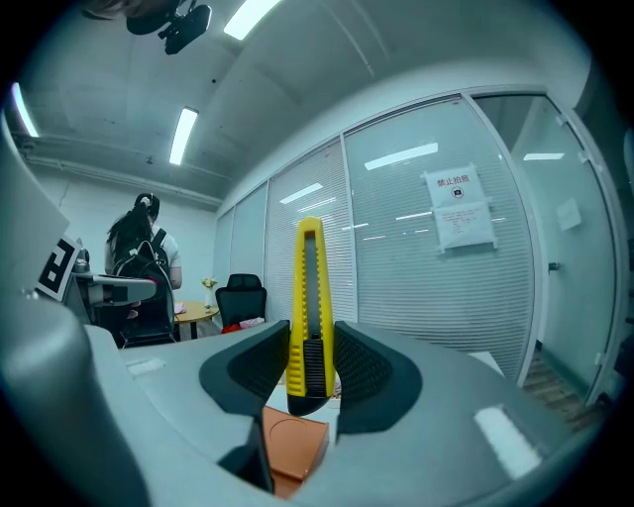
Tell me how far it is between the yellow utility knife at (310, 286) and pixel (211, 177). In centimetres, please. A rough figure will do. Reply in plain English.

The actual distance between the yellow utility knife at (310, 286) and pixel (211, 177) is close to 403 centimetres.

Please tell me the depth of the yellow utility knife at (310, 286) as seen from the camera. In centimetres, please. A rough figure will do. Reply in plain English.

In this image, the depth of the yellow utility knife at (310, 286) is roughly 11 centimetres.

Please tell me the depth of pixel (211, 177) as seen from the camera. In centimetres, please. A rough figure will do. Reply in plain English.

From where the picture was taken, pixel (211, 177) is about 287 centimetres away.

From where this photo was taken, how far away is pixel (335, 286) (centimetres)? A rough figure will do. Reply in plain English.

Along the camera's viewing axis, pixel (335, 286) is 104 centimetres out.

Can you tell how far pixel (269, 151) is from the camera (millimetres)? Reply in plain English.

From the lens, pixel (269, 151) is about 1870 millimetres away.

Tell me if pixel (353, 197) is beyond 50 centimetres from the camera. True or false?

true

